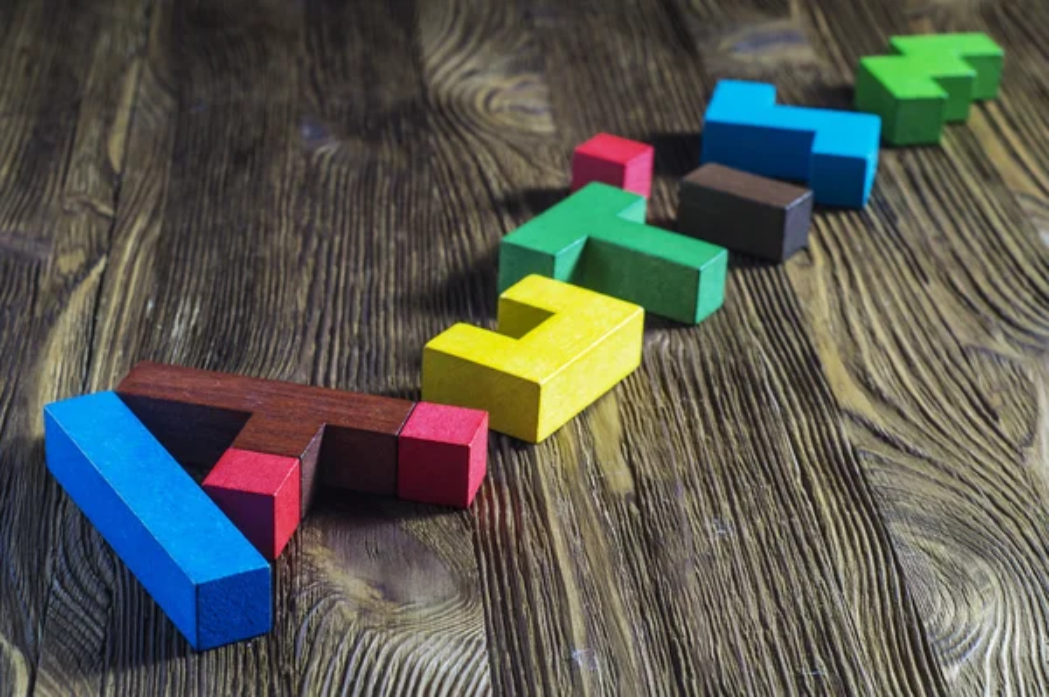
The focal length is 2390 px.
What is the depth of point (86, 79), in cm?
87.7
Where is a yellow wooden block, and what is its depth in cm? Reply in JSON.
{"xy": [535, 357], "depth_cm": 64.8}
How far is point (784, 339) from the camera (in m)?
0.707
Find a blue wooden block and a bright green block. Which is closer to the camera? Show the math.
Blue wooden block: at (158, 521), depth ≈ 58.1 cm
Bright green block: at (618, 255), depth ≈ 71.3 cm
Comparison: 58.1 < 71.3
Closer to the camera: blue wooden block
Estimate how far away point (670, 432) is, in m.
0.660
